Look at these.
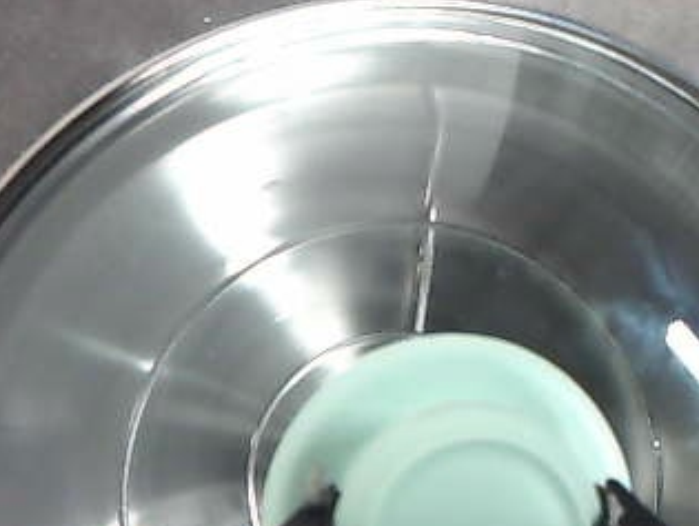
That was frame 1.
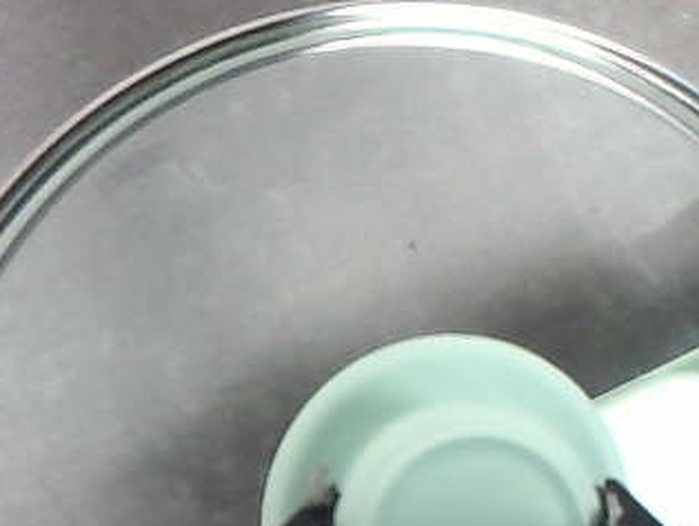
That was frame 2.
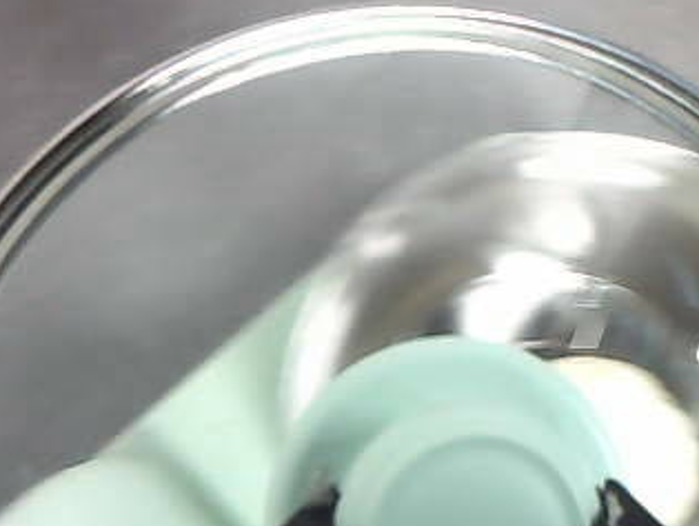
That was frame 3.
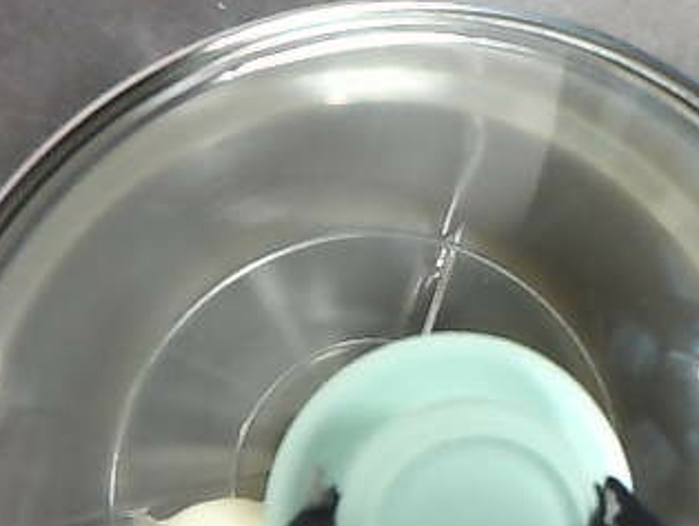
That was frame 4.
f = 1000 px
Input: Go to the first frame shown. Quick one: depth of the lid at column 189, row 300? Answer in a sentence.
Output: From the lens, the lid at column 189, row 300 is about 175 millimeters away.
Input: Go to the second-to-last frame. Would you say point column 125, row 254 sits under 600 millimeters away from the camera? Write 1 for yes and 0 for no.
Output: 1
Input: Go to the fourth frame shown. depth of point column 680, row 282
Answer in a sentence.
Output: The distance between the camera and point column 680, row 282 comes out to 171 millimeters.
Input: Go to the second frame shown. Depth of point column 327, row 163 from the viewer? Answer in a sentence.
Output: Point column 327, row 163 sits 407 millimeters from the camera.
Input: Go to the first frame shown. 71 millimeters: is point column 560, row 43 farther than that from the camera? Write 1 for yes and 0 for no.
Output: 1
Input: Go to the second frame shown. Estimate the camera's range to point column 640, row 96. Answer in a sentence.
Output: Point column 640, row 96 sits 158 millimeters from the camera.
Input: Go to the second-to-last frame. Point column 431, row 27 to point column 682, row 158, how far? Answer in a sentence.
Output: The real-world distance between point column 431, row 27 and point column 682, row 158 is approximately 48 millimeters.
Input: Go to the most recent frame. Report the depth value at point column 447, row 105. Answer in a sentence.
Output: Looking through the camera, point column 447, row 105 is about 169 millimeters away.
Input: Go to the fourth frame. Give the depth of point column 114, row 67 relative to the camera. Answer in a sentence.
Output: Relative to the camera, point column 114, row 67 sits at a depth of 310 millimeters.
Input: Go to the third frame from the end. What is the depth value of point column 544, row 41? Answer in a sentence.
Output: From the look of it, point column 544, row 41 is 158 millimeters from the camera.
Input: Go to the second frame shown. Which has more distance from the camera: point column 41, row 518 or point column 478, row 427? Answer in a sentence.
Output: Seen from the camera, of point column 478, row 427 and point column 41, row 518 the further one is point column 41, row 518.
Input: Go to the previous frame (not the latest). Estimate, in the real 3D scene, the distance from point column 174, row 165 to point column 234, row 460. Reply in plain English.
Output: Straight-line distance, point column 174, row 165 to point column 234, row 460: 135 millimeters.
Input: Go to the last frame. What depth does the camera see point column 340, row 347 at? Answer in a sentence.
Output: Measured from the camera, point column 340, row 347 is 194 millimeters away.
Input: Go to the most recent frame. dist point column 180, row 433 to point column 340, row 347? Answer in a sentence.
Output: As the crow flies, point column 180, row 433 to point column 340, row 347 is 33 millimeters.
